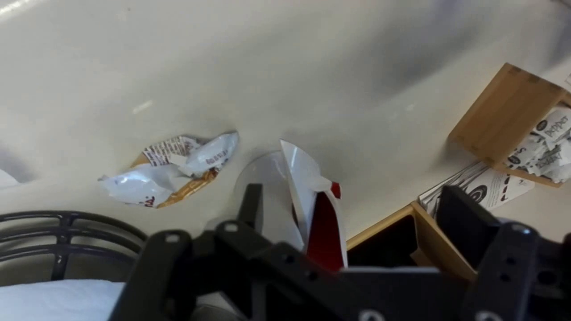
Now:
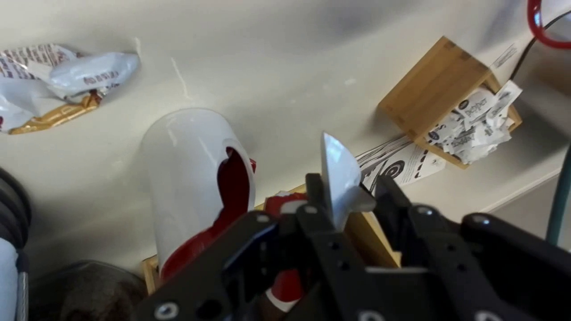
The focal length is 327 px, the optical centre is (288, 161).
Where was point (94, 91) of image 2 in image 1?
[213, 168]
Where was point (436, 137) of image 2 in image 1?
[517, 161]
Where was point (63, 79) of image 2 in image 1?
[193, 163]
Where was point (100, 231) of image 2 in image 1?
hidden
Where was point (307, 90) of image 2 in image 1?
[377, 135]
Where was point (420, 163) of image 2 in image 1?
[505, 185]
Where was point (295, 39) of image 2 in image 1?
[362, 95]
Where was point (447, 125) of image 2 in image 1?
[527, 147]
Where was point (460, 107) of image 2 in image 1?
[538, 128]
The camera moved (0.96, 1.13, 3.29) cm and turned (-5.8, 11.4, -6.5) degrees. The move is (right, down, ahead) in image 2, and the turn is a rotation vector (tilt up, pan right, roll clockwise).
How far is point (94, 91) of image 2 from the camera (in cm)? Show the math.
Same point in image 1: (213, 168)
Lens distortion: small
Corrected for the turn = (213, 168) rotated by (5.8, -11.4, 6.5) degrees = (141, 121)
Parallax in x = 141 - 94 = 47 px
Pixels from centre = 141 - 288 = -147 px
Depth = (focal length * move right - pixels from centre * move ahead) / parallax = (327 * 0.96 - (-147) * 3.29) / 47 = (313.92 - (-483.63)) / 47 = 797.55 / 47 = 17.0 cm
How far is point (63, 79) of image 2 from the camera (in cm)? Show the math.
Same point in image 1: (193, 163)
Lens distortion: small
Corrected for the turn = (193, 163) rotated by (5.8, -11.4, 6.5) degrees = (119, 113)
Parallax in x = 119 - 63 = 56 px
Pixels from centre = 119 - 288 = -169 px
Depth = (focal length * move right - pixels from centre * move ahead) / parallax = (327 * 0.96 - (-169) * 3.29) / 56 = (313.92 - (-556.01)) / 56 = 869.93 / 56 = 15.5 cm
